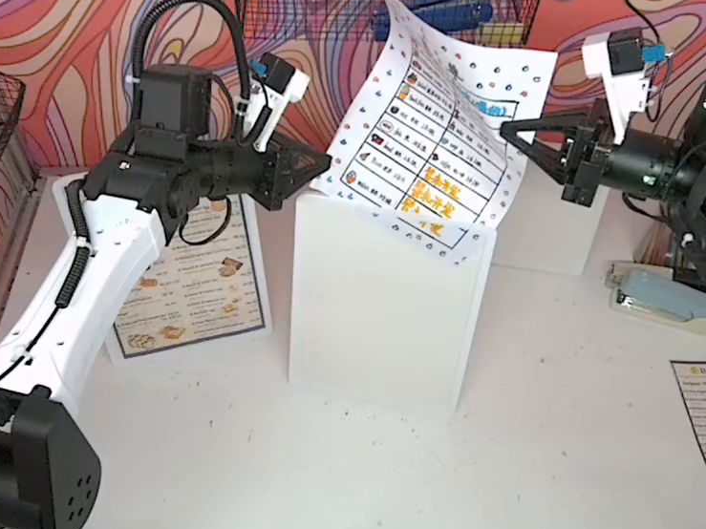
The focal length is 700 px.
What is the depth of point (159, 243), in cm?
58.8
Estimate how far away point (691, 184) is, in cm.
60.4
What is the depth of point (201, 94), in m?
0.643
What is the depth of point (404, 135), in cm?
78.1
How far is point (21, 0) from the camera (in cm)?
101.3
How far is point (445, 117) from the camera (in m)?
0.762
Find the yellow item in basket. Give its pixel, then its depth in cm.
(498, 31), 85.6 cm
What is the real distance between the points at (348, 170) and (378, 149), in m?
0.041
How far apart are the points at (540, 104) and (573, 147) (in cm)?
5.2
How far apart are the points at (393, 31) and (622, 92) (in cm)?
25.7
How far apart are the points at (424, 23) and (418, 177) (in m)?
0.187
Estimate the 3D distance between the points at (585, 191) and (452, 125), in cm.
18.4
